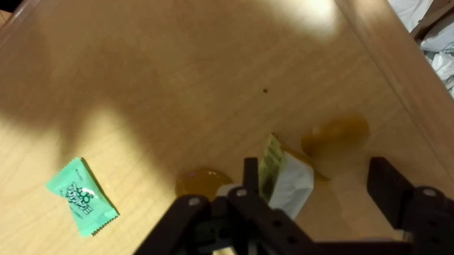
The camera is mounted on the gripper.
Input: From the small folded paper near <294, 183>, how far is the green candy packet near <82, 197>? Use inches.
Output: 7 in
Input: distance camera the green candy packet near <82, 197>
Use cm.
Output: 23 cm
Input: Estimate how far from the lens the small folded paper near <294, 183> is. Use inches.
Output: 6 in
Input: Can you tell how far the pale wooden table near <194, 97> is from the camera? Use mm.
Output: 204 mm
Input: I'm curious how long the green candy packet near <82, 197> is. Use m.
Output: 0.06 m
